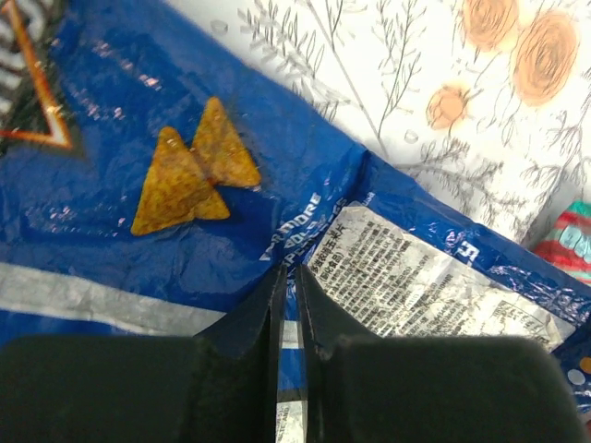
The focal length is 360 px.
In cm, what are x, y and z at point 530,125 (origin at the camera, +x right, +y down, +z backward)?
(11.4, -4.9, -17.4)

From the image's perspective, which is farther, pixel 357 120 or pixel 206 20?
pixel 357 120

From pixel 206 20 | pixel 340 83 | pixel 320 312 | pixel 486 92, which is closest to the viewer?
pixel 320 312

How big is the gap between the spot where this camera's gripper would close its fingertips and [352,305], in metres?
0.03

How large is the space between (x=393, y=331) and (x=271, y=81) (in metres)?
0.11

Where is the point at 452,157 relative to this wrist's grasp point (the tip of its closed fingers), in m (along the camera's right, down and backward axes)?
(0.075, -0.051, -0.015)

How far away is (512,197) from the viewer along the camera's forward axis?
18.6 cm

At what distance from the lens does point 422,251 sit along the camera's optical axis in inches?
5.58

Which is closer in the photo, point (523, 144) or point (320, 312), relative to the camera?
point (320, 312)

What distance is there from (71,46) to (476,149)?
162 mm

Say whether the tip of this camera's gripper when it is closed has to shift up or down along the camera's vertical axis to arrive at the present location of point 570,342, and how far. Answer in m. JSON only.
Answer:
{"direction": "down", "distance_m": 0.033}

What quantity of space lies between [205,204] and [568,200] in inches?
7.99

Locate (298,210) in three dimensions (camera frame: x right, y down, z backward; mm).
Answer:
(0, -6, -128)

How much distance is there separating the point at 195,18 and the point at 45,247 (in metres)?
0.09

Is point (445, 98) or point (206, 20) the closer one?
point (206, 20)

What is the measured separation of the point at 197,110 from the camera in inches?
4.43

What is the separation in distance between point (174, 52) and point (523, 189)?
17.8 centimetres

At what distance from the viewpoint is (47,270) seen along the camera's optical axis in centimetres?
11.5

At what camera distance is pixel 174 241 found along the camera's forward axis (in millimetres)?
126

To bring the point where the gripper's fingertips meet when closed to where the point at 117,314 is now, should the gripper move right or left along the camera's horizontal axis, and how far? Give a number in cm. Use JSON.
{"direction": "left", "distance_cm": 6.0}

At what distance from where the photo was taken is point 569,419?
3.0 cm

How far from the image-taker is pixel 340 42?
0.425ft

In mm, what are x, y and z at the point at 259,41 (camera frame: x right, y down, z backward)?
(-13, -63, -121)

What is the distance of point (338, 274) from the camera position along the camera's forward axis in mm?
145

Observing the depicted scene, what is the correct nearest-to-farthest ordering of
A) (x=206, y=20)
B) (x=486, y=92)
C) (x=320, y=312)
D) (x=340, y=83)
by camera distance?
(x=320, y=312) < (x=206, y=20) < (x=340, y=83) < (x=486, y=92)

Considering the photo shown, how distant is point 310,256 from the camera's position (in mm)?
141

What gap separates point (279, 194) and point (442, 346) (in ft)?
0.32
